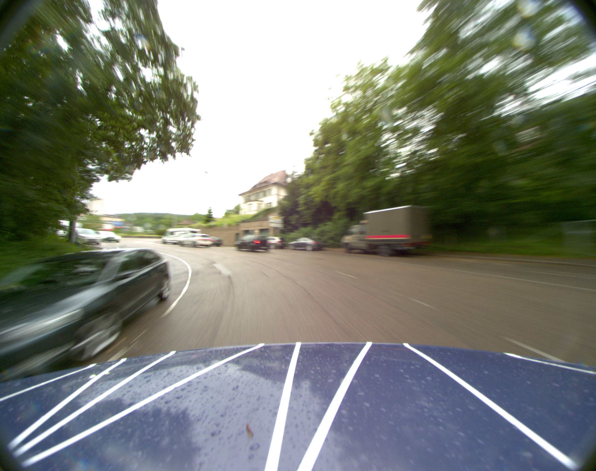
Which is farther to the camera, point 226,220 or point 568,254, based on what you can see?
point 226,220

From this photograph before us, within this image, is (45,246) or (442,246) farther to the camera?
(442,246)

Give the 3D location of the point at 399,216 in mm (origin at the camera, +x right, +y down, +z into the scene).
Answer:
(5944, -1267, 12466)

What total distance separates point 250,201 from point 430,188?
123 ft

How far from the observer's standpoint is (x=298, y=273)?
8.71 m

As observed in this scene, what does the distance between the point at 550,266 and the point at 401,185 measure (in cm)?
1145

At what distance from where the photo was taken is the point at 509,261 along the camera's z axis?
32.2ft

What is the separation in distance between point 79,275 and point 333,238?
72.0ft

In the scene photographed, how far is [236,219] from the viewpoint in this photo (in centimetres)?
4148

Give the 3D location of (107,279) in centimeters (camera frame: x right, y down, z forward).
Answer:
(-397, 86, 433)

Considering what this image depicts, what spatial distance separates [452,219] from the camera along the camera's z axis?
12915mm

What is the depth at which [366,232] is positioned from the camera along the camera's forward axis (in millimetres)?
14832

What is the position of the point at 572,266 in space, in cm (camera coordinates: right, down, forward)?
(1038, 108, 795)

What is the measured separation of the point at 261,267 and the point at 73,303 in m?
8.00

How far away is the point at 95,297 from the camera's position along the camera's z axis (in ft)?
10.5

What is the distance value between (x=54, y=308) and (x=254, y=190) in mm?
49724

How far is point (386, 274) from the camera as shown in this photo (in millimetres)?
8284

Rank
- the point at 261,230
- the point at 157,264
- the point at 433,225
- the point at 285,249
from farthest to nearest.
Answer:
the point at 261,230, the point at 285,249, the point at 433,225, the point at 157,264

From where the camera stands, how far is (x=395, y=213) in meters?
12.6

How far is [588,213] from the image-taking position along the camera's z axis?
1128 cm

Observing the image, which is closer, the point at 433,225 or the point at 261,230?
the point at 433,225

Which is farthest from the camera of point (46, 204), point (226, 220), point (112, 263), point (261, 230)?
point (226, 220)

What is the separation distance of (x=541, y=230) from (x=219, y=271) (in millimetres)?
18342
